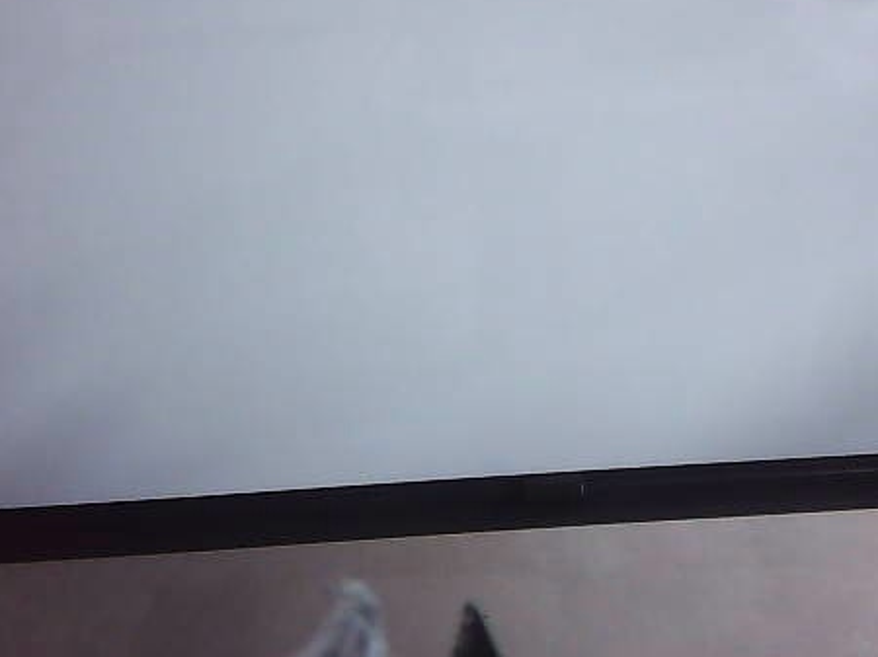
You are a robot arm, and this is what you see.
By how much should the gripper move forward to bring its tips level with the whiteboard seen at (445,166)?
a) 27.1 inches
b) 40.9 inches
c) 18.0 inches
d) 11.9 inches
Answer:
d
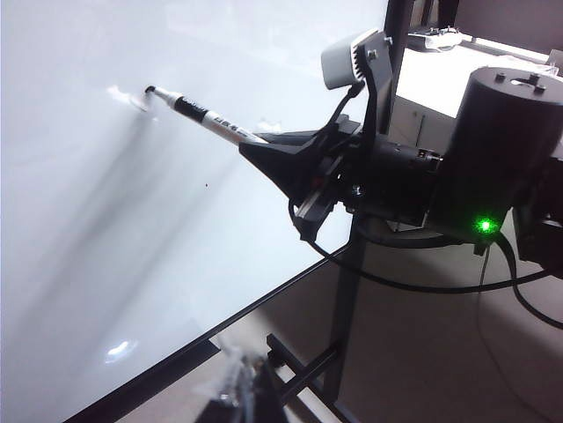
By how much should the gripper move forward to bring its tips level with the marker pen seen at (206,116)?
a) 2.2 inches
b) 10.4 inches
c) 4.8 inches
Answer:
b
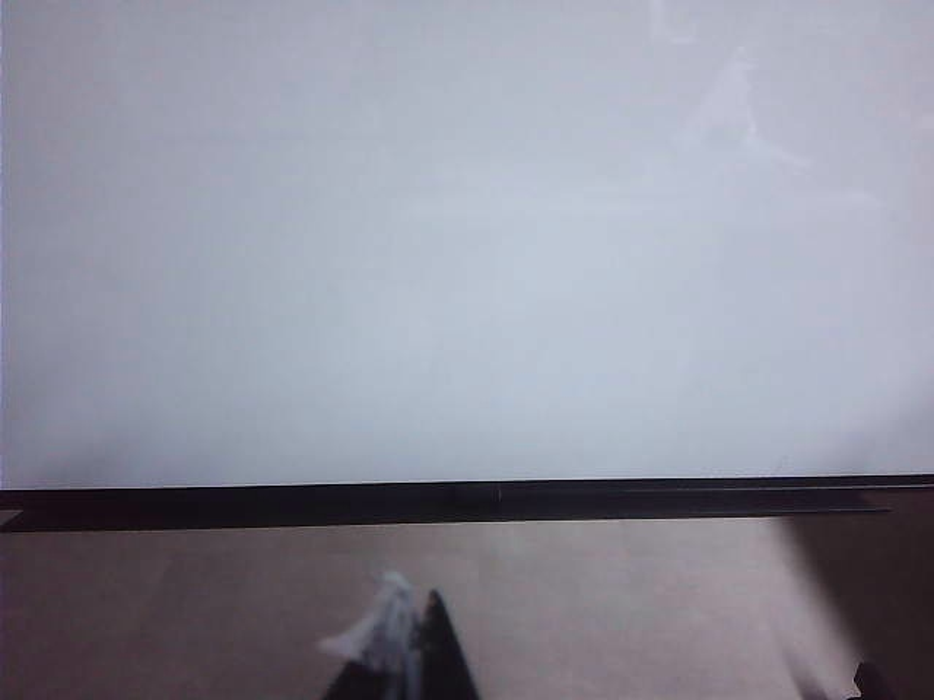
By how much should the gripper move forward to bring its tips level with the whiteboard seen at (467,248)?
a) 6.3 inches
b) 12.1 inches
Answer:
b
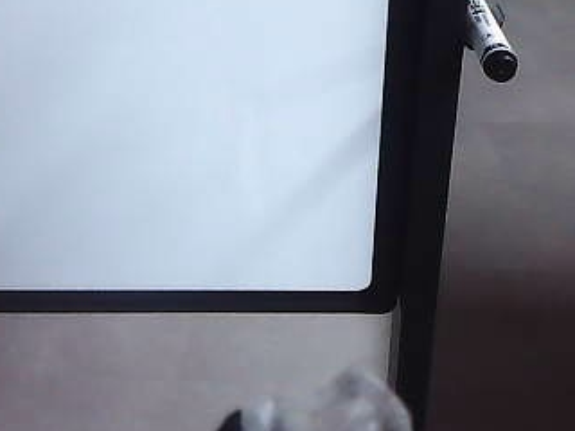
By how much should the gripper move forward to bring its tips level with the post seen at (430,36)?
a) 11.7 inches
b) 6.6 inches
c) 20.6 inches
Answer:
a
